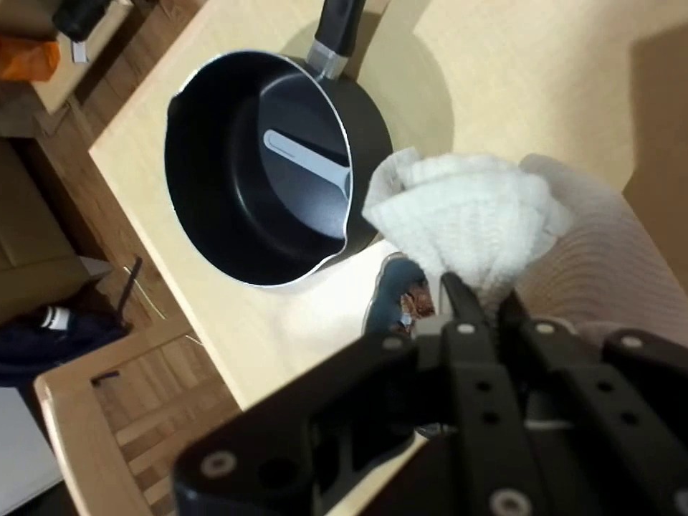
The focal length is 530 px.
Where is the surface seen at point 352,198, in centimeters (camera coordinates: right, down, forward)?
(0.7, -4.7, 41.4)

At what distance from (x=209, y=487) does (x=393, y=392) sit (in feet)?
0.156

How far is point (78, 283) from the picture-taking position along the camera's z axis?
182.0cm

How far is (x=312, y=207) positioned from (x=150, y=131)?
233mm

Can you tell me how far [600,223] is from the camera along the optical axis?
7.18 inches

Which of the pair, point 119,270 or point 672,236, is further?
point 119,270

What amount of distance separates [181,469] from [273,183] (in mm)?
489

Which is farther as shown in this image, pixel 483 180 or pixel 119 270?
pixel 119 270

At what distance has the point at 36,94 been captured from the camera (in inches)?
69.11

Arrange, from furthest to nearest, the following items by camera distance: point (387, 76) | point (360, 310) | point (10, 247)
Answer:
point (10, 247)
point (360, 310)
point (387, 76)

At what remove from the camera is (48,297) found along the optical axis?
1743 mm

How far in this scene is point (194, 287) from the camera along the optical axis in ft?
2.149

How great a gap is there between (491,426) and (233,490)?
0.139 ft

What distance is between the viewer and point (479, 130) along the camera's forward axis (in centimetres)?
44.3

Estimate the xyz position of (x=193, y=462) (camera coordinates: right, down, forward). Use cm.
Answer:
(-2.4, 3.3, 8.7)

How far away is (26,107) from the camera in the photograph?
5.835 ft

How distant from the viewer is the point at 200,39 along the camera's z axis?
568mm

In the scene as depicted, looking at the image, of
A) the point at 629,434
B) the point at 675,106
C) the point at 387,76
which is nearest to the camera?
the point at 629,434

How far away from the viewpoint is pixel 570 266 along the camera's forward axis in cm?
17.8

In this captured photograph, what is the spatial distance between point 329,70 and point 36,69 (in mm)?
1527

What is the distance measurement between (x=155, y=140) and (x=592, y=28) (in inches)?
18.77

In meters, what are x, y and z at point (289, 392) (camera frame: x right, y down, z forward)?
(-0.011, 0.027, 0.105)

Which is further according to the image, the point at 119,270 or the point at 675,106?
the point at 119,270
